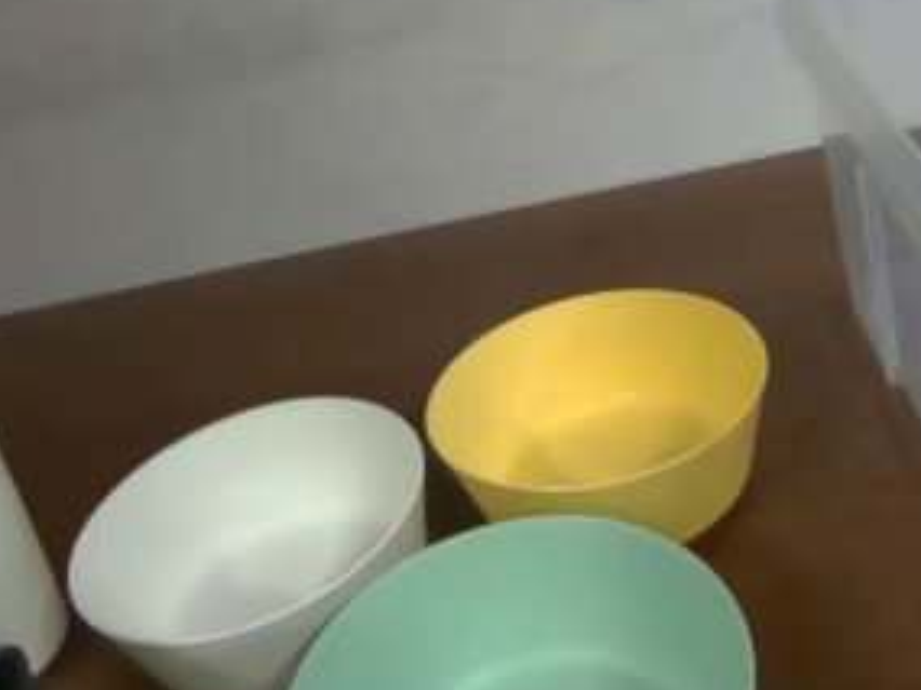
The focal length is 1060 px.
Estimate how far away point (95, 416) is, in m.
0.527
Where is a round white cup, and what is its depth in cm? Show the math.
Pixel: (251, 526)
Edges: (140, 658), (368, 405)
Span in the image = sqrt((368 - 140)^2 + (658 - 405)^2) = 341 px
Actual span: about 11.5 cm
Depth = focal length * actual span / span in the image = 1060 * 11.5 / 341 = 35.7 cm
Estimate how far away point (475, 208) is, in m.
0.635
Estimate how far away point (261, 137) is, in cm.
61.3
